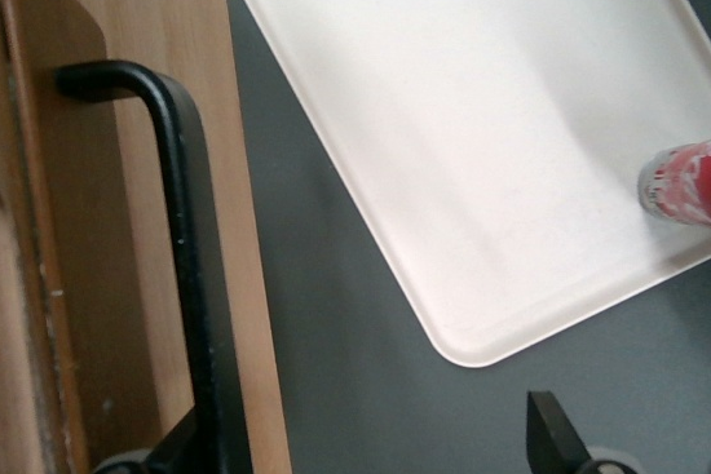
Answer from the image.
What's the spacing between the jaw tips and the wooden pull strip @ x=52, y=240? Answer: The distance from the fingertips to the wooden pull strip @ x=52, y=240 is 3.9 in.
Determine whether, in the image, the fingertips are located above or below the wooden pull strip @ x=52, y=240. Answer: In the image, the fingertips are below the wooden pull strip @ x=52, y=240.
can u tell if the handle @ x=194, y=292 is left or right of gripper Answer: Relative to the end effector, the handle @ x=194, y=292 falls on the left.
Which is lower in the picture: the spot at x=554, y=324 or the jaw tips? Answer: In the picture, the jaw tips appear lower than the spot at x=554, y=324.
